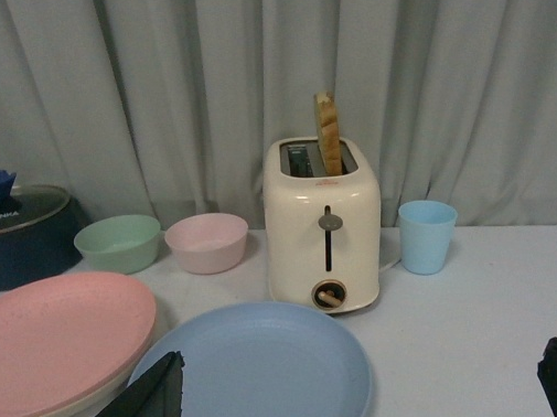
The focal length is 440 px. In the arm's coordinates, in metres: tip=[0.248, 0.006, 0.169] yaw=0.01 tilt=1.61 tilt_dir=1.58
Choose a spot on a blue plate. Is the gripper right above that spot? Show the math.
Blue plate: at (277, 377)
Spot straight below the gripper: below the picture
Offset right in the picture: about -0.046 m
Offset up in the picture: about 0.252 m
Picture right, in the arm's axes = (cos(yaw), sin(yaw)) = (cos(0.01), sin(0.01)) = (1.000, 0.010)
Picture up, in the arm's axes = (-sin(yaw), cos(yaw)) = (-0.010, 1.000)
Move = offset right * picture right + offset up * picture up = -0.046 * (1.000, 0.010) + 0.252 * (-0.010, 1.000) = (-0.049, 0.252) m
Target = tip + move = (0.248, 0.006) + (-0.049, 0.252) = (0.199, 0.258) m
Distance to move = sqrt((-0.049)^2 + 0.252^2) = 0.257 m
Lined up (within 0.02 m)? 0.257 >= 0.02, so no
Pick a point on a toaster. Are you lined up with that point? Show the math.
Toaster: at (323, 220)
Spot straight below the gripper: below the picture
Offset right in the picture: about 0.004 m
Offset up in the picture: about 0.329 m
Picture right, in the arm's axes = (cos(yaw), sin(yaw)) = (cos(0.01), sin(0.01)) = (1.000, 0.010)
Picture up, in the arm's axes = (-sin(yaw), cos(yaw)) = (-0.010, 1.000)
Move = offset right * picture right + offset up * picture up = 0.004 * (1.000, 0.010) + 0.329 * (-0.010, 1.000) = (0.001, 0.329) m
Target = tip + move = (0.248, 0.006) + (0.001, 0.329) = (0.249, 0.335) m
Distance to move = sqrt(0.001^2 + 0.329^2) = 0.329 m
Lined up (within 0.02 m)? 0.329 >= 0.02, so no
